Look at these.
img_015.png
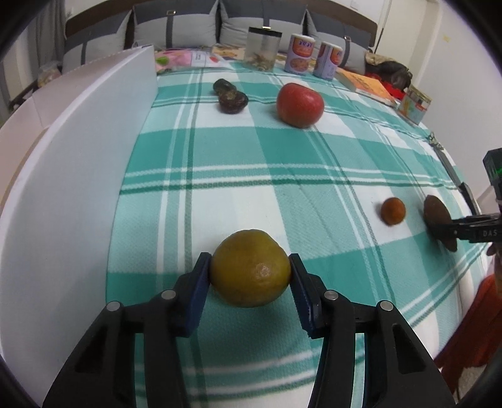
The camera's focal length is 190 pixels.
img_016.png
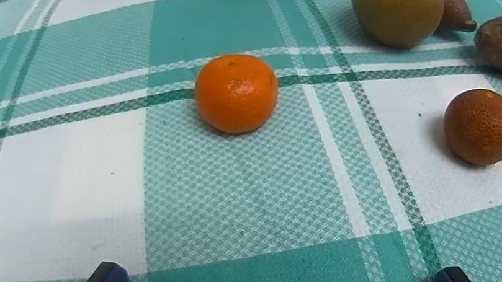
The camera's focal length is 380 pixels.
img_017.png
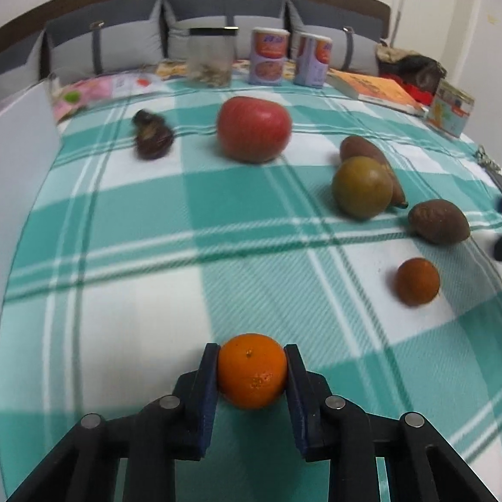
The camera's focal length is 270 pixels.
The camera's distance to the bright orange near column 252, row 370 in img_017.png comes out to 92 millimetres.
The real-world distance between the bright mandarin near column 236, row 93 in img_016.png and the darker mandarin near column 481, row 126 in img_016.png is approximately 92 millimetres.
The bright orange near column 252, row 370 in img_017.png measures 26 millimetres across.
